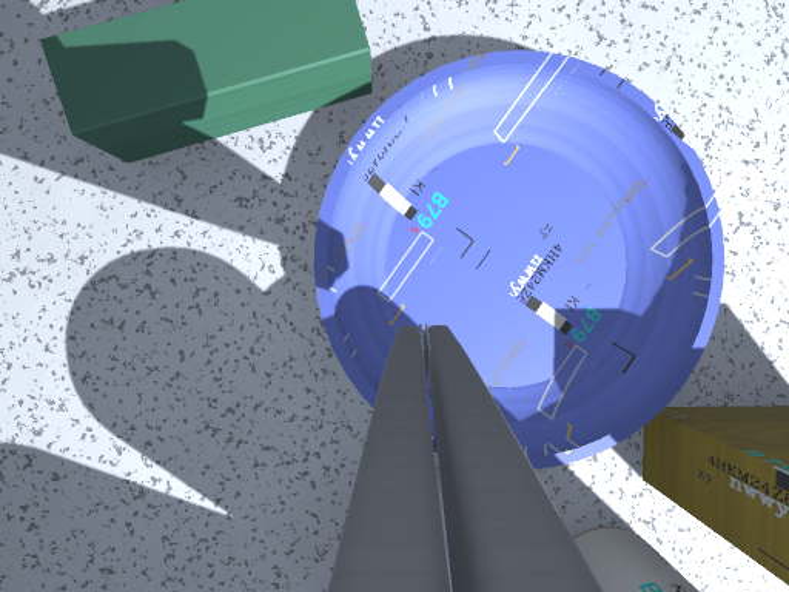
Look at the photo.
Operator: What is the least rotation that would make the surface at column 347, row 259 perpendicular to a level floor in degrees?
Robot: 54 deg
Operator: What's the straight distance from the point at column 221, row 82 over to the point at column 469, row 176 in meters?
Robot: 0.10 metres
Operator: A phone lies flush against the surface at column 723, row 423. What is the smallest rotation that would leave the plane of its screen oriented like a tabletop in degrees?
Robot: 90 deg
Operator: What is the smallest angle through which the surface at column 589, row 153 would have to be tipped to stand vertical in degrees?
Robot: 65 deg
